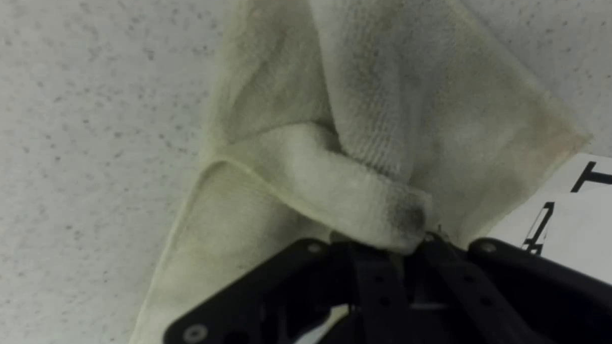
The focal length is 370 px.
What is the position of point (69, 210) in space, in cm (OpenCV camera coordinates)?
(-9.8, 1.6, 15.2)

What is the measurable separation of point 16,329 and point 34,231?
6.0 cm

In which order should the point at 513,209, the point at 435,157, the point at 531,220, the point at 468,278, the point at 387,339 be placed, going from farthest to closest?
1. the point at 531,220
2. the point at 513,209
3. the point at 435,157
4. the point at 468,278
5. the point at 387,339

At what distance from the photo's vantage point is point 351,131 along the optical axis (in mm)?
136

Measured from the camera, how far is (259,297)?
9.7cm

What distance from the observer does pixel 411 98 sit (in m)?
0.157

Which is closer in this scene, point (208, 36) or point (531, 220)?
point (208, 36)

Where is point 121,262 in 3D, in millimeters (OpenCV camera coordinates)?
(-85, 42, 170)

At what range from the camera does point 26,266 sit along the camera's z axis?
16.0cm

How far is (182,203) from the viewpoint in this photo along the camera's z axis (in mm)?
163

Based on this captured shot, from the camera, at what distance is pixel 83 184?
5.82 inches

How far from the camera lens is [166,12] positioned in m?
0.126

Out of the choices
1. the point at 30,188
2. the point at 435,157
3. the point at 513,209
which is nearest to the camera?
the point at 30,188

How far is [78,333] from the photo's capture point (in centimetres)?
18.4

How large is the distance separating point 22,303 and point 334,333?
0.160 m

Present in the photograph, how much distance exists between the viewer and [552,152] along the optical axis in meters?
0.193

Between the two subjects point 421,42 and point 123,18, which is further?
point 421,42

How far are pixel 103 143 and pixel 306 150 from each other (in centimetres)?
7.8

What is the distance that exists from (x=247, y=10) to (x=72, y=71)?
0.210 ft

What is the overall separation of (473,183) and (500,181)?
0.016m

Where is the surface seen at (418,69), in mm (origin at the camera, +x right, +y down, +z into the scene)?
(47, -42, 153)

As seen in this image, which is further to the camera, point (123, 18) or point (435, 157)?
point (435, 157)

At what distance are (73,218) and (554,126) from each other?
0.750ft
